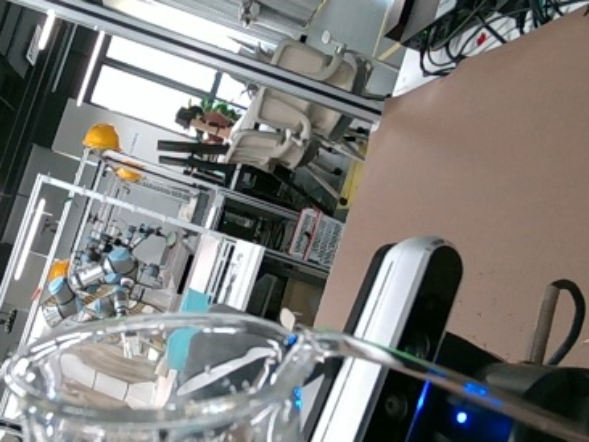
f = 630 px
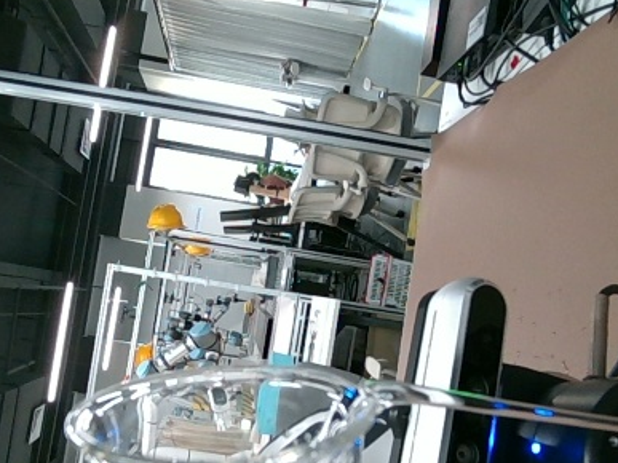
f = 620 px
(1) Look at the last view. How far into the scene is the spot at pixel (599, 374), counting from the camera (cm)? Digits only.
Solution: 28.3
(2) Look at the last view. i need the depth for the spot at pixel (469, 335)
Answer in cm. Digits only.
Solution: 24.1
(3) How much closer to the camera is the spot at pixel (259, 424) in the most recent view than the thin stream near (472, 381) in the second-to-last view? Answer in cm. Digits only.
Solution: 12.4
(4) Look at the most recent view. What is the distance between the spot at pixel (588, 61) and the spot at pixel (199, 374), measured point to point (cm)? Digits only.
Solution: 77.5
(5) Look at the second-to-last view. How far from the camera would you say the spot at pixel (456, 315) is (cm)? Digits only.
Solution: 80.7
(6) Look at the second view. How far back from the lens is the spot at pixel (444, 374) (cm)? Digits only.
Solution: 24.2
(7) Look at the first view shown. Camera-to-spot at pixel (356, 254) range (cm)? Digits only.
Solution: 124.1
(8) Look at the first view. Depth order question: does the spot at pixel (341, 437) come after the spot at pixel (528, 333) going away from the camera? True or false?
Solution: false
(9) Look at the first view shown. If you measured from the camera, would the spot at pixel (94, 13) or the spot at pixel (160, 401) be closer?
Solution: spot at pixel (160, 401)
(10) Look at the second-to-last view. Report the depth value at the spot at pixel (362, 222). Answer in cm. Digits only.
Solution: 127.0
